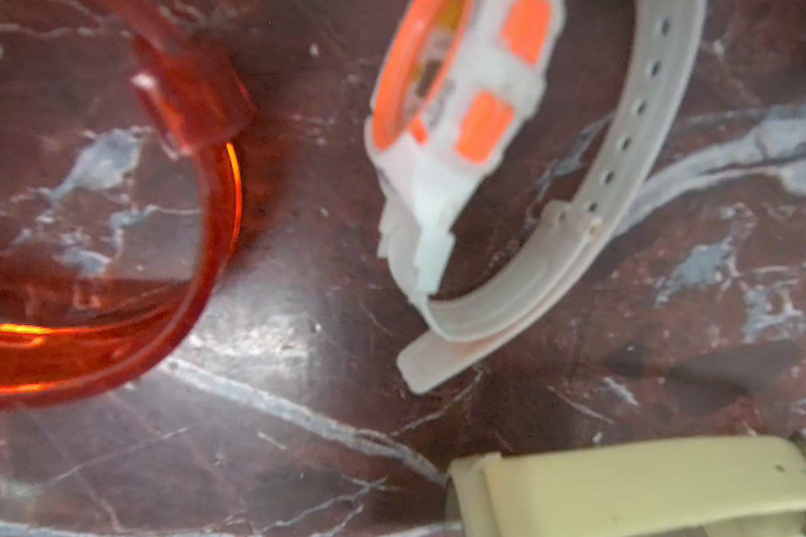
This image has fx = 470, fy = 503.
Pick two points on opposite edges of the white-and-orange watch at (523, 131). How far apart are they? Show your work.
Physical size ≈ 4.4 cm
Opposite edges: (381, 70), (641, 182)
Apparent size = √((641 − 381)² + (182 − 70)²) = 283 px
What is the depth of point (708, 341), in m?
0.100
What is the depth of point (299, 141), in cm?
8.3
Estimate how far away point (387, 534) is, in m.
0.113
